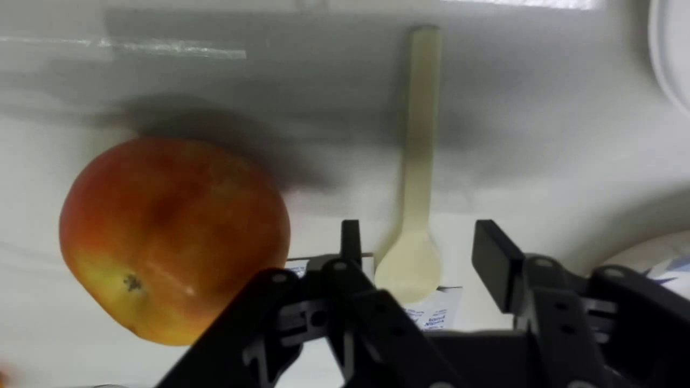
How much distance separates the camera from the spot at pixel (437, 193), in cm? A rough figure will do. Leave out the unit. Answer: 18
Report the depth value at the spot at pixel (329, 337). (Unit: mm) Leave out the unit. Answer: 123
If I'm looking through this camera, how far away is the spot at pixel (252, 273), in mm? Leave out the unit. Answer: 129
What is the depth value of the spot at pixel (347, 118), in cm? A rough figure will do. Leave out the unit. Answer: 15
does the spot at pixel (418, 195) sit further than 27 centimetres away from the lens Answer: No.
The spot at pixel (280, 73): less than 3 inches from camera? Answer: No.
